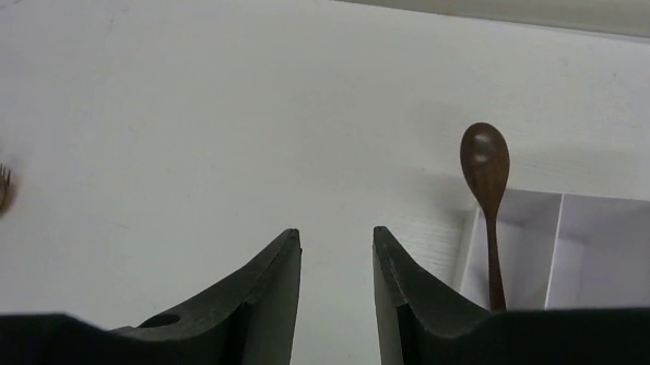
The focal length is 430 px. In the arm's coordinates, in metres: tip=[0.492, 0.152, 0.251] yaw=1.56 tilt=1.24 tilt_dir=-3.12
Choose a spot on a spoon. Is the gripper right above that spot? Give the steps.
Spoon: pixel (484, 145)
Where the gripper would land: (373, 299)
Error right in the image ~ 0.079 m
Error up in the image ~ 0.083 m
Image right, in the arm's axes = (cos(yaw), sin(yaw)) = (cos(1.56), sin(1.56)) = (0.011, 1.000)
Image up, in the arm's axes = (-sin(yaw), cos(yaw)) = (-1.000, 0.011)
Move = error right * image right + error up * image up = 0.079 * (0.011, 1.000) + 0.083 * (-1.000, 0.011) = (-0.082, 0.080) m
Goal = tip + move = (0.492, 0.152) + (-0.082, 0.080) = (0.410, 0.232) m
Distance to move = sqrt((-0.082)**2 + 0.080**2) = 0.115 m
Lined up (within 0.02 m)? 0.115 >= 0.02, so no
